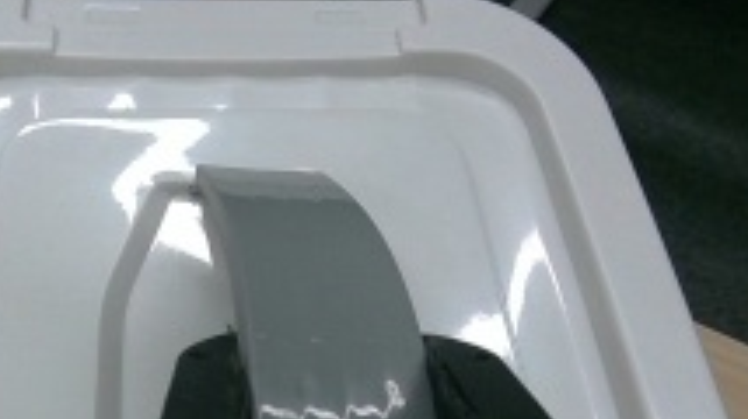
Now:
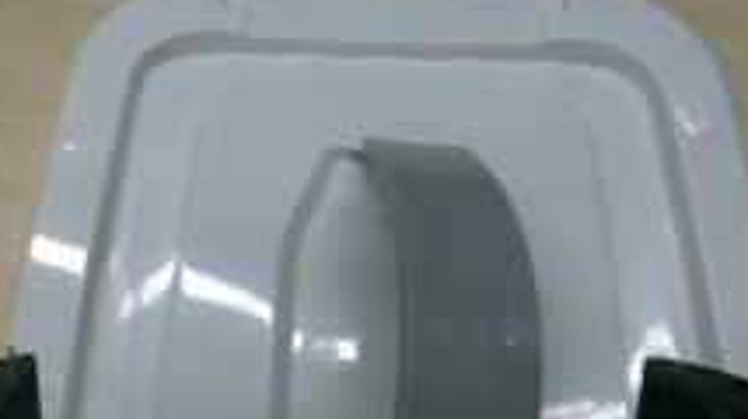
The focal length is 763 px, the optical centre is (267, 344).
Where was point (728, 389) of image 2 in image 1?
on the gripper
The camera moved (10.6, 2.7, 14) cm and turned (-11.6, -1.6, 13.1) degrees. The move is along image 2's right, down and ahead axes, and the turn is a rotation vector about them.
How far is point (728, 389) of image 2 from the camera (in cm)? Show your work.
In image 1: it moves with the camera, so can't triangulate
Estimated depth ≈ 8.5 cm
